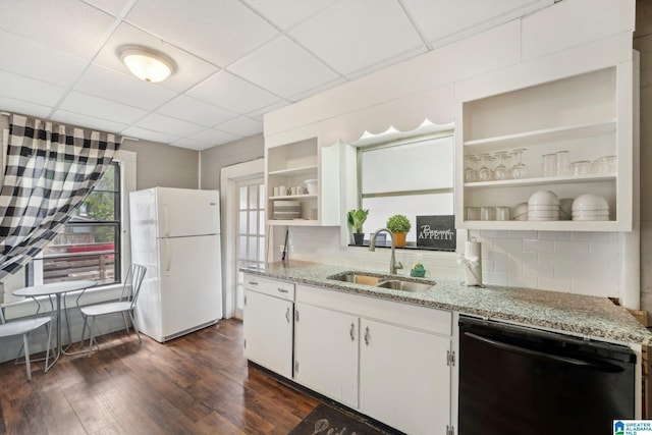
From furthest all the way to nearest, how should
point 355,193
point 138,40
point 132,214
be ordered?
point 132,214, point 355,193, point 138,40

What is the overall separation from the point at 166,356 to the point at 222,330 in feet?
2.51

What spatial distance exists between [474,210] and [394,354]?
1077 millimetres

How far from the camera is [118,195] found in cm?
375

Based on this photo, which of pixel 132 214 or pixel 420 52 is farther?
pixel 132 214

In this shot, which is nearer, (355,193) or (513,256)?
(513,256)

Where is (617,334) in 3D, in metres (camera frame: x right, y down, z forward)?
(1.21, 0.49, 1.17)

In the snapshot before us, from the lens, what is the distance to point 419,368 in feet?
5.56

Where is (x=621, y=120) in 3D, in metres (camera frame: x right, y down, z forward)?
(1.47, -0.48, 1.40)

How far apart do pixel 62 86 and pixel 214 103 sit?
3.91ft

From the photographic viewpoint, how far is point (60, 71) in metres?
2.15

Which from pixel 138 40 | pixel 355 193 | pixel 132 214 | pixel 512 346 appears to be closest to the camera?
pixel 512 346

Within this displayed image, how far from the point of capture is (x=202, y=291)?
3691mm

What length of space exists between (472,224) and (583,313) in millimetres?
685

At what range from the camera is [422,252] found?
2.28 metres

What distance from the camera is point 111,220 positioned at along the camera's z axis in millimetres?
3678

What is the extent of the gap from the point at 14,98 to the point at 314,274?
3.16 metres

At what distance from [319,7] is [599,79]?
165 cm

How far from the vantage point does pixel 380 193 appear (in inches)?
108

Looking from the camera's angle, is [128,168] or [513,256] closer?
[513,256]

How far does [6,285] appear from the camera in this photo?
2893 millimetres

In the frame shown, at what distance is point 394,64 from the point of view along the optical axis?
7.14 feet

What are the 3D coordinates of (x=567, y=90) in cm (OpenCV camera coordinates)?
(146, -77, 170)
